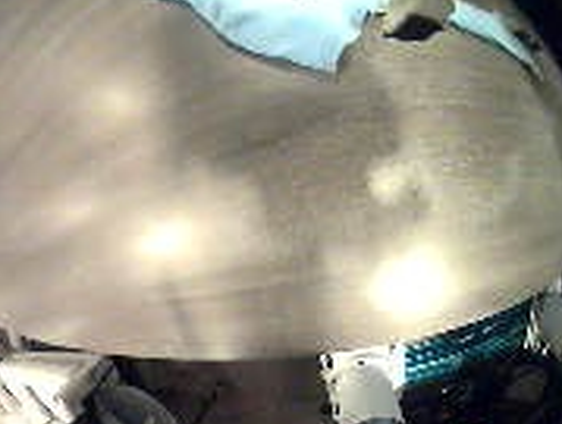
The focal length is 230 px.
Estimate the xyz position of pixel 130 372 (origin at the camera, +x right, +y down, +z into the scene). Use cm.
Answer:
(-105.6, 116.5, 120.2)

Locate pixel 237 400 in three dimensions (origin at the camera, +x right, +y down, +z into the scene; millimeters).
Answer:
(-203, 1192, 1181)

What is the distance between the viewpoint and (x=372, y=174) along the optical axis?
23.1cm

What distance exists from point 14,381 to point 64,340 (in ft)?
7.380

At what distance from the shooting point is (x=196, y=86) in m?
0.225

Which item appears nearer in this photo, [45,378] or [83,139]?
[83,139]

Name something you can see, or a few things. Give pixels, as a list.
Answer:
- clothing (246, 1)

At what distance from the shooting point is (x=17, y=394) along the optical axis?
79.0cm

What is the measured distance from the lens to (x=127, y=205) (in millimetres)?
244

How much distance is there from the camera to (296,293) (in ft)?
0.811

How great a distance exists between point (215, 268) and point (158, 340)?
15.5 centimetres

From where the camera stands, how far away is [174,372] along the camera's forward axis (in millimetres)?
1174

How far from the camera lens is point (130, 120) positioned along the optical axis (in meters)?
0.231

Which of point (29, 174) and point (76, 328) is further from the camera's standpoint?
point (76, 328)

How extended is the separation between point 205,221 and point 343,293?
0.165 m

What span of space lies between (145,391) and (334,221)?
6.353 feet

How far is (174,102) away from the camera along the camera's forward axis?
0.749ft

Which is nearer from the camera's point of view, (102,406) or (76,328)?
(76,328)
